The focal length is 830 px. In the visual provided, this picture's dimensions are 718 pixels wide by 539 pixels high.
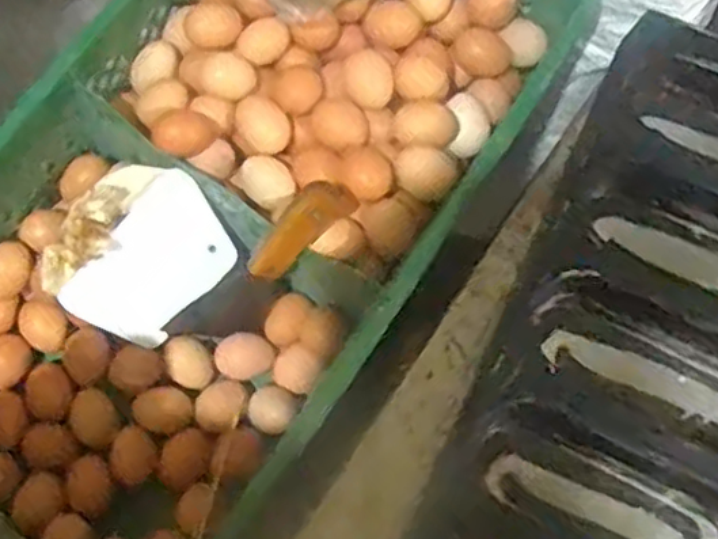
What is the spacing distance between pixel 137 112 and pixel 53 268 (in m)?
0.16

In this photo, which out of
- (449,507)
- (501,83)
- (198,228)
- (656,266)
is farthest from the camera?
(501,83)

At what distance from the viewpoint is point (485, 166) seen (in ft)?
2.20

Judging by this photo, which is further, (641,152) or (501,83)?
(501,83)

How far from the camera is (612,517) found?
1.897 ft

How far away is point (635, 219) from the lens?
2.104 ft

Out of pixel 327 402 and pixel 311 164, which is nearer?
pixel 327 402

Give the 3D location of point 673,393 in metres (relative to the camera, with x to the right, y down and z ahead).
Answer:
(0.205, 0.082, 0.614)

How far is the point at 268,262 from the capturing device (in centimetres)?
65.3

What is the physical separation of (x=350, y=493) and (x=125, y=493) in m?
0.22

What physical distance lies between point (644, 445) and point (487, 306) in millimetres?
130

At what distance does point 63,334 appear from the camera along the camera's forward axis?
0.71 m

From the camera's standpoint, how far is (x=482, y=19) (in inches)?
29.84

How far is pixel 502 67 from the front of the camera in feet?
2.53

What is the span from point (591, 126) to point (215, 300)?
1.081ft

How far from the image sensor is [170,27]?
728 mm

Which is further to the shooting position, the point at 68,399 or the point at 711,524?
the point at 68,399

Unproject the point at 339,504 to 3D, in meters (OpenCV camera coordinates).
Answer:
(-0.016, 0.158, 0.578)

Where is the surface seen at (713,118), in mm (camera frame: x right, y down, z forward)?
(257, -114, 675)

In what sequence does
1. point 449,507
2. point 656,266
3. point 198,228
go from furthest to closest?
point 198,228, point 656,266, point 449,507

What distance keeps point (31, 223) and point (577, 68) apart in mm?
532

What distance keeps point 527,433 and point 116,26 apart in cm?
44.6

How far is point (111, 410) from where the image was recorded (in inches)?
27.50
